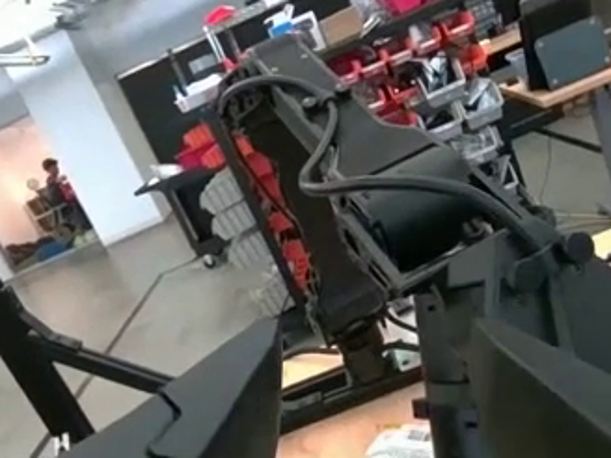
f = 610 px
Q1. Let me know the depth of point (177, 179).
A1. 4.28 metres

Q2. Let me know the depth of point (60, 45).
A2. 5.07 metres

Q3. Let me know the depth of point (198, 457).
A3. 0.06 metres

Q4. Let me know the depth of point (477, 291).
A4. 0.25 metres

